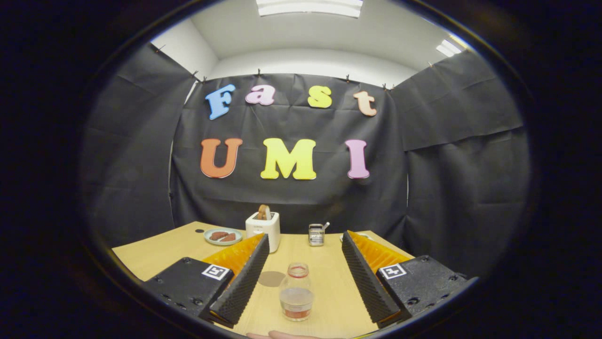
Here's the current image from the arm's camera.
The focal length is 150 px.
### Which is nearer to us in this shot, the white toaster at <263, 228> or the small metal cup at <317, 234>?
white toaster

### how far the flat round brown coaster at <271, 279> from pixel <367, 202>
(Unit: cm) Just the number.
81.8

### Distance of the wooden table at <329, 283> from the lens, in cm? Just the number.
35.6

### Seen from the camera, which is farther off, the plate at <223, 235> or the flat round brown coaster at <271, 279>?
plate

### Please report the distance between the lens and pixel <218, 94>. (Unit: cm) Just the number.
96.9

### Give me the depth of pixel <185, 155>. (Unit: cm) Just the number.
86.3

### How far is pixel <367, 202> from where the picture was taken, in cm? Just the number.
97.4

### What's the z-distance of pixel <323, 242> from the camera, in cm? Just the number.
64.5

